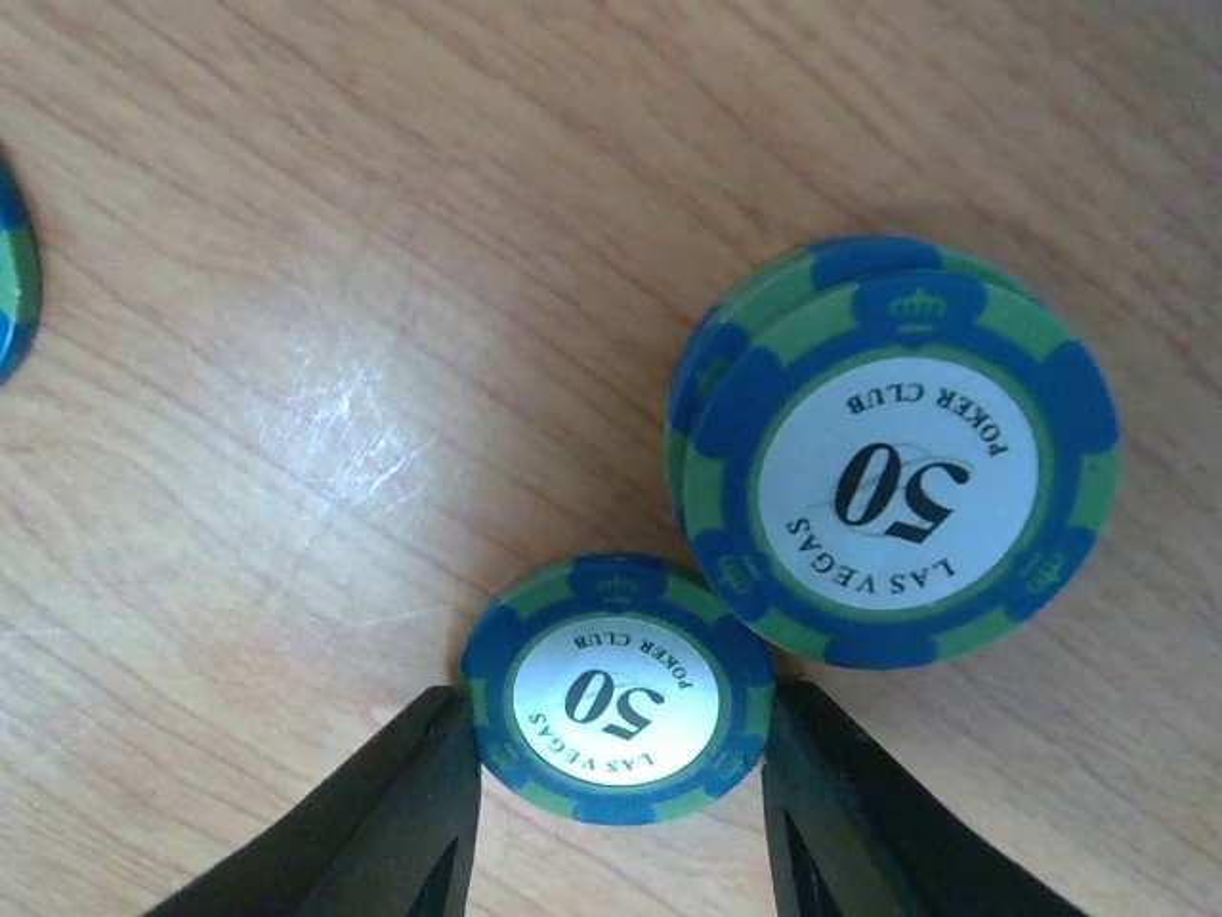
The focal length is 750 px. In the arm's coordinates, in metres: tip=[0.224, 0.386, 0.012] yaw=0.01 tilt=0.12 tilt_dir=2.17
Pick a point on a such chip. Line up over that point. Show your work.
Such chip: pixel (621, 692)
Spot straight below the gripper: (620, 722)
Error right in the picture ≈ 0.000 m
Error up in the picture ≈ 0.008 m
Picture right, in the arm's axes = (cos(yaw), sin(yaw)) = (cos(0.01), sin(0.01)) = (1.000, 0.010)
Picture up, in the arm's axes = (-sin(yaw), cos(yaw)) = (-0.010, 1.000)
Move = error right * picture right + error up * picture up = 0.000 * (1.000, 0.010) + 0.008 * (-0.010, 1.000) = (0.000, 0.008) m
Target = tip + move = (0.224, 0.386) + (0.000, 0.008) = (0.224, 0.394) m
Length of the move = sqrt(0.000^2 + 0.008^2) = 0.008 m
Lined up before moving (within 0.02 m)? 0.008 < 0.02, so yes
